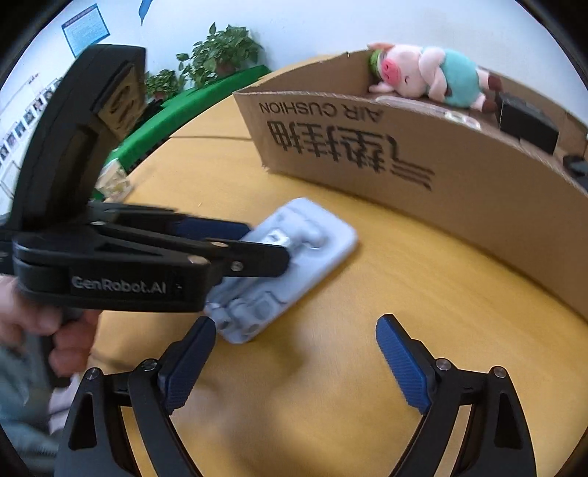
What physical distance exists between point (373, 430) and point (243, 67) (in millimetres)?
1395

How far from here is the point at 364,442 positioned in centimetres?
8.3

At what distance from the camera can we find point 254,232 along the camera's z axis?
0.490 feet

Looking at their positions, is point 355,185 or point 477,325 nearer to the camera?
point 477,325

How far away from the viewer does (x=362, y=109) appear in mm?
98

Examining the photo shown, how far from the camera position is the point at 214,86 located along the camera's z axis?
81.7cm

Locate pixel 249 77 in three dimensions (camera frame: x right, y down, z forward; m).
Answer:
(-0.231, -0.917, 0.886)

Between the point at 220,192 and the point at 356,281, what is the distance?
0.17m

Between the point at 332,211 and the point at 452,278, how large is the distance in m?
0.10

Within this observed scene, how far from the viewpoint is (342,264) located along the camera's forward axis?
0.477 feet

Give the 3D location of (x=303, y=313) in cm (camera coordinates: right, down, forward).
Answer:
(0.5, 3.6, 13.4)

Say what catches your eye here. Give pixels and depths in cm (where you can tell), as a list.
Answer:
- yellow table [368, 330]: 11.8 cm
- stand [312, 239]: 13.2 cm
- black block [526, 121]
- cardboard box [441, 176]: 9.9 cm
- pig plush [426, 73]

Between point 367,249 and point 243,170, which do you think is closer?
point 367,249

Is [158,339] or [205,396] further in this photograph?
[158,339]

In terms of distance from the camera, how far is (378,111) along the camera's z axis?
0.09 m

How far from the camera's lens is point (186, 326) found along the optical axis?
0.492ft

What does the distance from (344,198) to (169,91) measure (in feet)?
6.84

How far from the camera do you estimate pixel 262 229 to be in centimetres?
14.5
